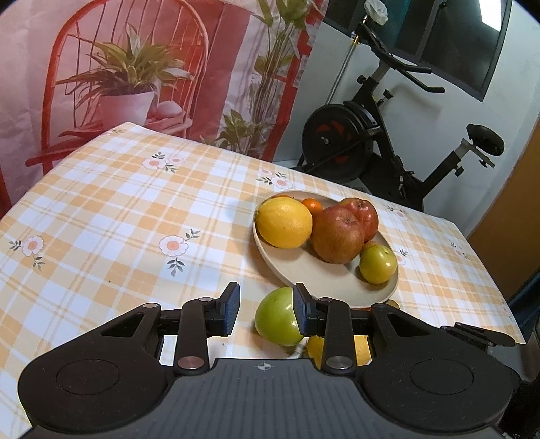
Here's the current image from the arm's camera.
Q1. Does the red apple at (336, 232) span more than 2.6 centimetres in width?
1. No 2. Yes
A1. 2

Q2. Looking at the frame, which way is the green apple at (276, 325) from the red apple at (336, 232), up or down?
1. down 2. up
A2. 1

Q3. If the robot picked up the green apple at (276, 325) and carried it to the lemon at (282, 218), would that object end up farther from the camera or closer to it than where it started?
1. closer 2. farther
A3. 2

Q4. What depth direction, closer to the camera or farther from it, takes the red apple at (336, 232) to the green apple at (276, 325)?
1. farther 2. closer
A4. 2

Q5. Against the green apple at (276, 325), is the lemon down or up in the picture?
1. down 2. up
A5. 2

